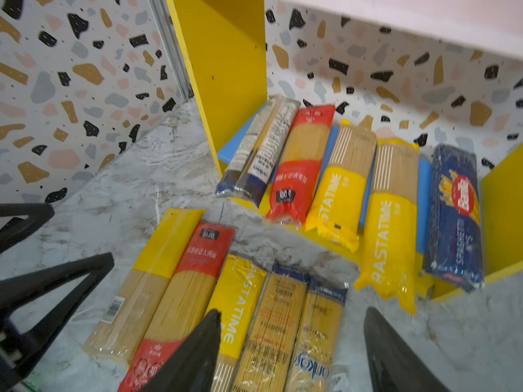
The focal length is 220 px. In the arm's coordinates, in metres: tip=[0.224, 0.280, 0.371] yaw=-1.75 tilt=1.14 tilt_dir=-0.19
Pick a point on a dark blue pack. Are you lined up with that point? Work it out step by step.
Dark blue pack: pixel (453, 255)
Spot straight below the gripper: (286, 364)
Offset right in the picture ≈ 0.224 m
Offset up in the picture ≈ 0.102 m
Picture right, in the arm's axes = (cos(yaw), sin(yaw)) = (cos(-1.75), sin(-1.75)) = (-0.178, -0.984)
Picture up, in the arm's axes = (-sin(yaw), cos(yaw)) = (0.984, -0.178)
Move = offset right × picture right + offset up × picture up = 0.224 × (-0.178, -0.984) + 0.102 × (0.984, -0.178) = (0.060, -0.239) m
New position = tip + move = (0.224, 0.280) + (0.060, -0.239) = (0.284, 0.041) m
Distance to move = √(0.060² + (-0.239)²) = 0.246 m
Lined up (within 0.02 m)? 0.246 ≥ 0.02, so no
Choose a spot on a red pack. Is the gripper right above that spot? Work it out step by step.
Red pack: pixel (294, 185)
Spot straight below the gripper: (286, 364)
Offset right in the picture ≈ 0.011 m
Offset up in the picture ≈ 0.204 m
Picture right, in the arm's axes = (cos(yaw), sin(yaw)) = (cos(-1.75), sin(-1.75)) = (-0.178, -0.984)
Picture up, in the arm's axes = (-sin(yaw), cos(yaw)) = (0.984, -0.178)
Move = offset right × picture right + offset up × picture up = 0.011 × (-0.178, -0.984) + 0.204 × (0.984, -0.178) = (0.199, -0.047) m
New position = tip + move = (0.224, 0.280) + (0.199, -0.047) = (0.423, 0.233) m
Distance to move = √(0.199² + (-0.047)²) = 0.204 m
Lined up (within 0.02 m)? 0.204 ≥ 0.02, so no
